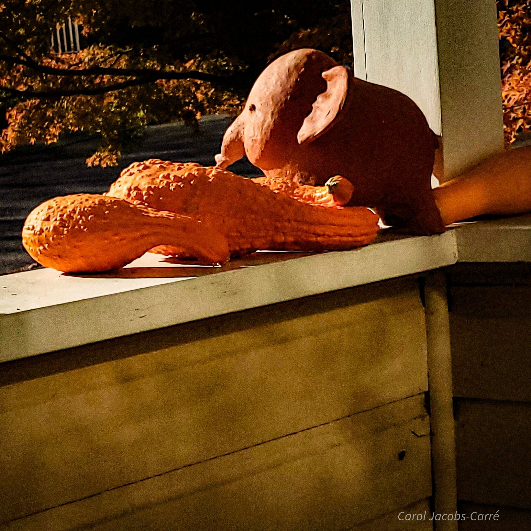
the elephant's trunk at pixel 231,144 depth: 46.4 inches
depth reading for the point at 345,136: 43.3 inches
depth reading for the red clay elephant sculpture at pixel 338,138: 43.3 inches
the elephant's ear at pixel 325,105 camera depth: 42.9 inches
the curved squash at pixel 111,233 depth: 37.8 inches
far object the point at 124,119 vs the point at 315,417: The point at 124,119
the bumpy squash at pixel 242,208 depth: 40.7 inches
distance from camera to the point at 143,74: 59.3 inches
